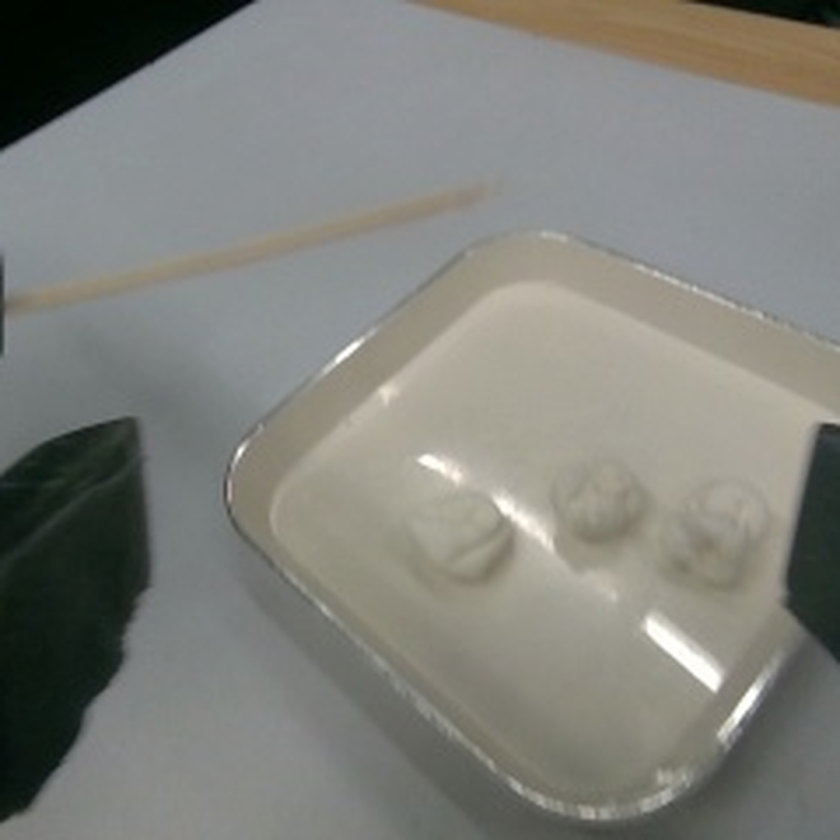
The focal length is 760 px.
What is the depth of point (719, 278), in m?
0.263
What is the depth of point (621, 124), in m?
0.333
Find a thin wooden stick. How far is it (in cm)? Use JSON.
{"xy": [68, 292], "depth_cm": 33.3}
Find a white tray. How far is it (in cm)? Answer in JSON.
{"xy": [586, 656], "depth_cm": 18.9}
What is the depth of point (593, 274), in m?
0.259
